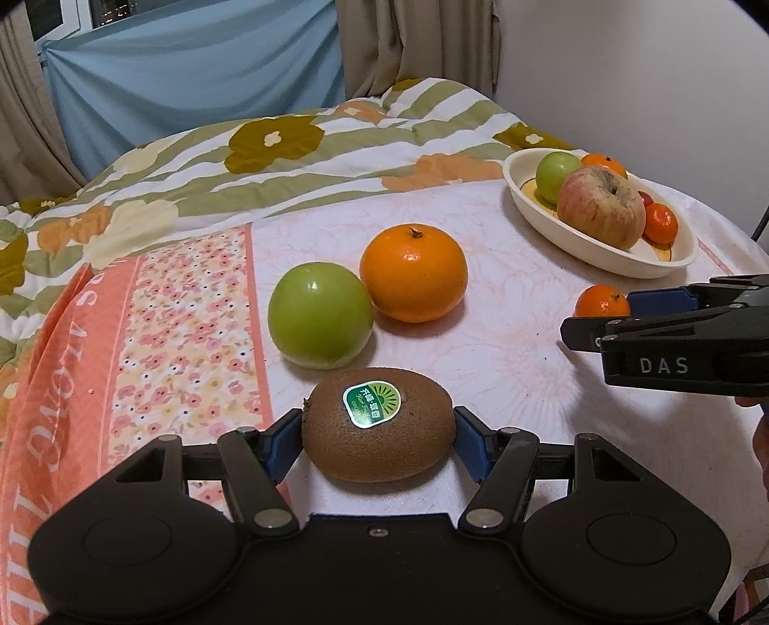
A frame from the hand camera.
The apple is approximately 5.3cm in width.
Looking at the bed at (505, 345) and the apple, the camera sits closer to the apple.
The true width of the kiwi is 5.8cm.
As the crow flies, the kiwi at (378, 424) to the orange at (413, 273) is 8.8cm.
